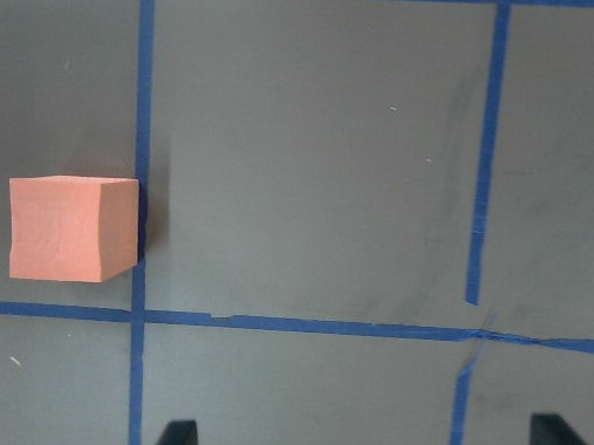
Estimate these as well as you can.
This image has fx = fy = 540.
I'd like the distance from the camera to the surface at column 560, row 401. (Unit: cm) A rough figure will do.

39 cm.

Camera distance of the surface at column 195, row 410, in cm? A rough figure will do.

41 cm.

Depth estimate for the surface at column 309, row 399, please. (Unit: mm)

405 mm.

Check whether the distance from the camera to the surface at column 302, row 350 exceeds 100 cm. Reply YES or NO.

NO.

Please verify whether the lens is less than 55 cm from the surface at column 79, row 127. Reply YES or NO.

YES.

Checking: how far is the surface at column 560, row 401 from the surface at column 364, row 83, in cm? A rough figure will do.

27 cm.

